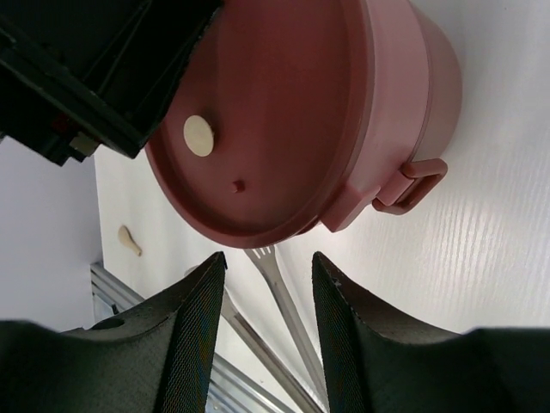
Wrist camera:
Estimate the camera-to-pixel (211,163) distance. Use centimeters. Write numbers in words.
eighteen centimetres
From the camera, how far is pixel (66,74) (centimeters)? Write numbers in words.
ten centimetres
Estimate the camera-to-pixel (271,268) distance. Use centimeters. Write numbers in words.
thirty-six centimetres
